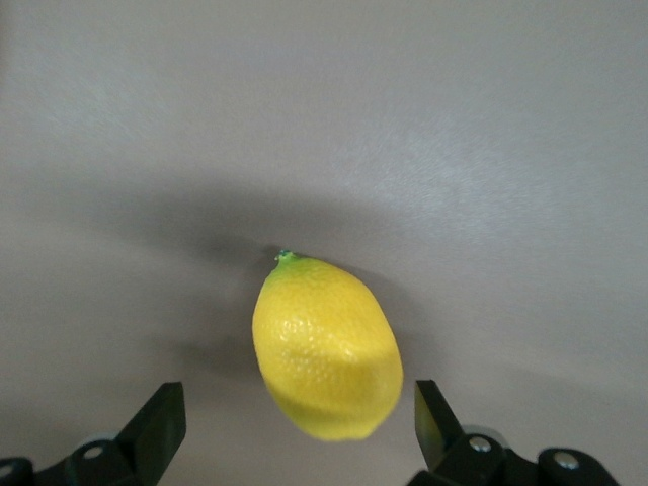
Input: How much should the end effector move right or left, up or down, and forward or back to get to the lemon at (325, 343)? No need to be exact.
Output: Move 0.01 m to the right, 0.02 m up and 0.00 m back.
